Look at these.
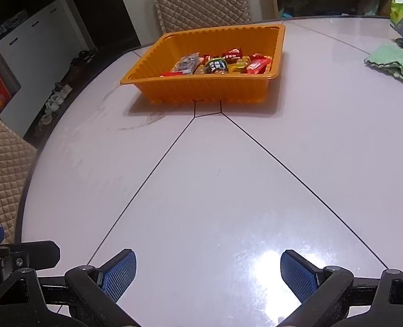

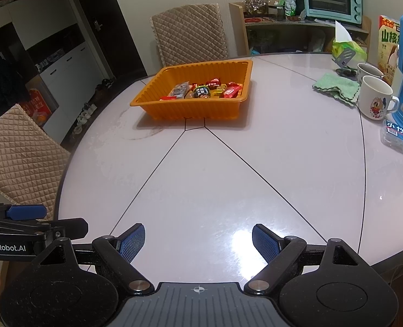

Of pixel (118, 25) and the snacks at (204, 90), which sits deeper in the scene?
Pixel (118, 25)
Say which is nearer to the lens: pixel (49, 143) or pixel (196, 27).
Pixel (49, 143)
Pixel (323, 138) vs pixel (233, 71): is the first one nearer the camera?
Yes
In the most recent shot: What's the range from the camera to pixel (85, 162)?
18.7 in
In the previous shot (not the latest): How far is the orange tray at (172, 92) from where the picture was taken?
18.7 in
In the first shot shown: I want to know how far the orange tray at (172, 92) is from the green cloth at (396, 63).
16.9 in
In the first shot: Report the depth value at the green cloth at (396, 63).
15.6 in
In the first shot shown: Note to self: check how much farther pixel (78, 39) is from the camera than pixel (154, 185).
97.5 in
